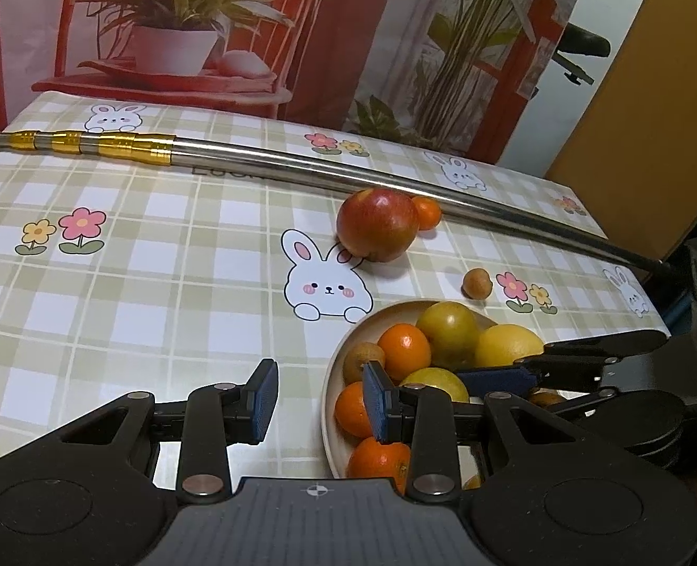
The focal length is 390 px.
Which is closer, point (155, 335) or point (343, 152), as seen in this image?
point (155, 335)

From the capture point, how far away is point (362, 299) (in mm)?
309

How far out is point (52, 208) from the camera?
25.8 cm

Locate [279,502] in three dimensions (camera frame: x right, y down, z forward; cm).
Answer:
(-1.1, 3.7, 5.8)

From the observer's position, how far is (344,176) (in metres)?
0.380

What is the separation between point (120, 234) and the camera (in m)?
0.268

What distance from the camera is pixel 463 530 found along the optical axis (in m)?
0.050

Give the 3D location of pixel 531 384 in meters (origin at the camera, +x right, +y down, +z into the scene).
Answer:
(0.109, 0.059, 0.208)

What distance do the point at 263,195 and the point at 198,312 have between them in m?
0.147

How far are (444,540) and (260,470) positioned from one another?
175mm

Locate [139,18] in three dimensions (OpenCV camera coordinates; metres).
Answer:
(-0.313, -0.410, 0.437)

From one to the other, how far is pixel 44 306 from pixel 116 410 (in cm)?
19.0

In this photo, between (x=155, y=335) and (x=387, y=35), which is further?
(x=387, y=35)

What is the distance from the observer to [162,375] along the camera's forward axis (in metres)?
0.214

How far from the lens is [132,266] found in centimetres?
25.4

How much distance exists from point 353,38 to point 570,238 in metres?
0.469

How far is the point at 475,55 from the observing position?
0.630m

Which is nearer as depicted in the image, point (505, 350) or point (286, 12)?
point (505, 350)

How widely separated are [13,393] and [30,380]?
0.050 feet

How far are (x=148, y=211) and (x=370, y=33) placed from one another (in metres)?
0.502

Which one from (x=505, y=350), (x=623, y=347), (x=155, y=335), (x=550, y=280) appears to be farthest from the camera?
(x=550, y=280)

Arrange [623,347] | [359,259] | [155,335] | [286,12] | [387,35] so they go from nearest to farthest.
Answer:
[623,347] → [155,335] → [359,259] → [286,12] → [387,35]

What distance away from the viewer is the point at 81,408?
17.9 centimetres
